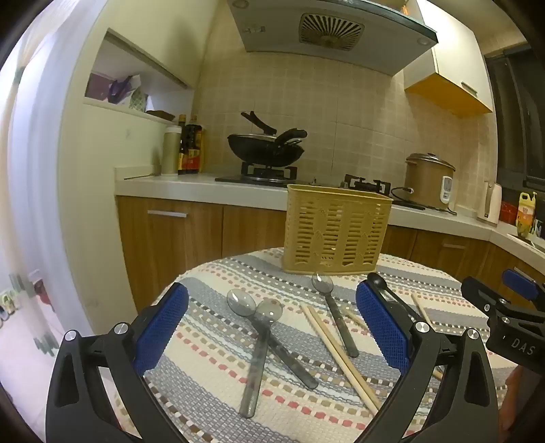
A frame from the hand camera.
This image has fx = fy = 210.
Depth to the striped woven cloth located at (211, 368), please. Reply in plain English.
The depth is 16cm.
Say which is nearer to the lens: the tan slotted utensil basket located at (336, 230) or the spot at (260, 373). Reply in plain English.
It's the spot at (260, 373).
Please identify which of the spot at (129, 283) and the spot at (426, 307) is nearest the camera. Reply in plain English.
The closer one is the spot at (426, 307).
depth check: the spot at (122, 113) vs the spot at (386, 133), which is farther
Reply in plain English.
The spot at (386, 133) lies farther out.
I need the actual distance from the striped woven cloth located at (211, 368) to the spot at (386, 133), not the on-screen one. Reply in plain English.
About 128cm apart.
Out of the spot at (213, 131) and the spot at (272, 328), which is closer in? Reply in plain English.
That would be the spot at (272, 328).
